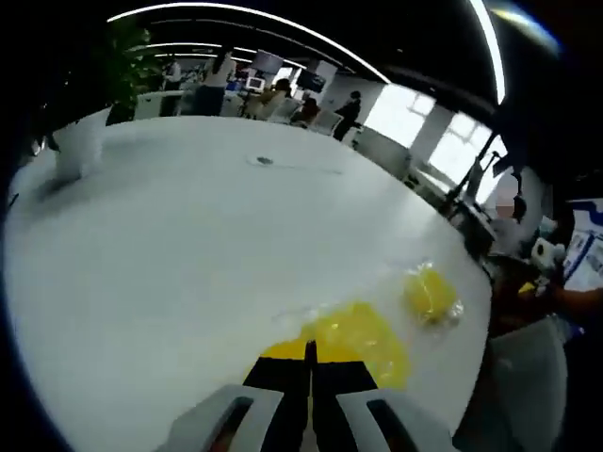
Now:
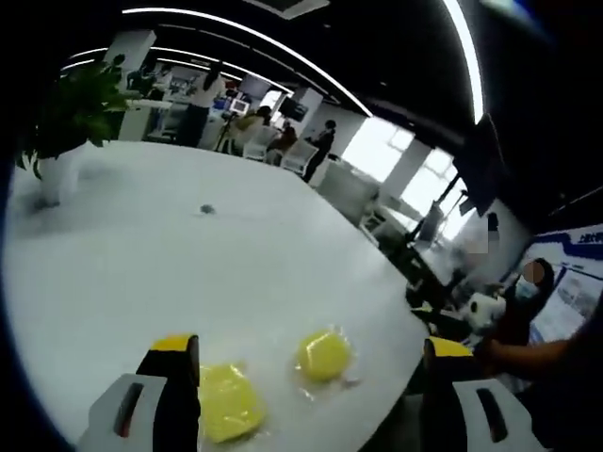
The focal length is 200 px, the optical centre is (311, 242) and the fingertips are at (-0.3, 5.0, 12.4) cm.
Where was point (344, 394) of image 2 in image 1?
[453, 330]
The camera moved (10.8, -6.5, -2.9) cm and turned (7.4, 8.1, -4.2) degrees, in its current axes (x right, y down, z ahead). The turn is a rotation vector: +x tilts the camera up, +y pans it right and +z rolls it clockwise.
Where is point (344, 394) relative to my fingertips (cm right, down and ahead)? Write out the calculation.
In image 1: (453, 330)
Lens distortion: too large to triangulate
Estimated depth ≈ 25.2 cm
Right of the camera ≈ 5.3 cm
Down from the camera ≈ 24.6 cm
Offset = (right, down, depth) − fingertips = (5.3, 24.6, 25.2) − (-0.3, 5.0, 12.4) = (5.6, 19.6, 12.8) cm
If I closed now, would that point be between the fingertips? no
